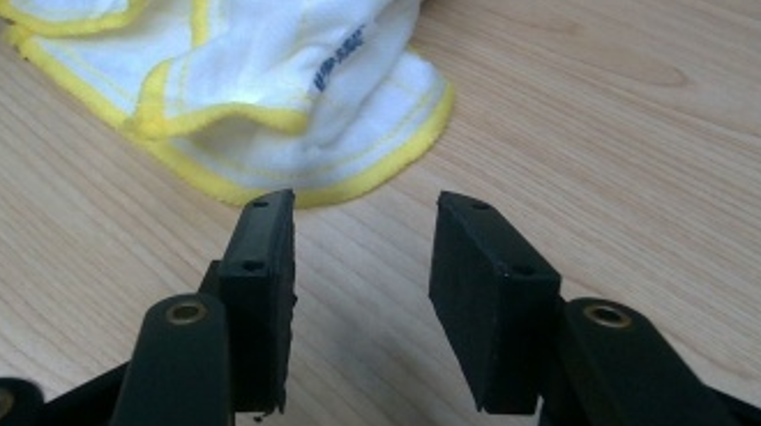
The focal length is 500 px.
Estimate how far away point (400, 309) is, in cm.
13.5
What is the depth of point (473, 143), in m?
0.163
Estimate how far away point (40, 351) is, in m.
0.130
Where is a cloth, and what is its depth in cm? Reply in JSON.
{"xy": [268, 54], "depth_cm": 14.7}
